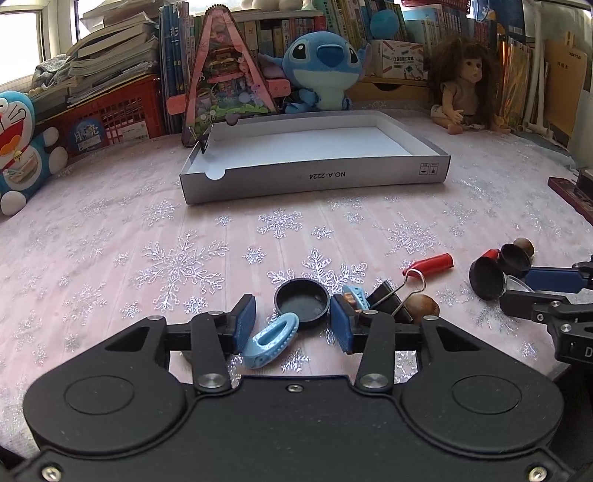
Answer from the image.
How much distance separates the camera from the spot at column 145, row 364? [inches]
About 2.4 inches
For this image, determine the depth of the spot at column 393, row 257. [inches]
About 8.0 inches
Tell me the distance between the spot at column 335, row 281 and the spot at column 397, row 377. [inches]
About 3.2 inches
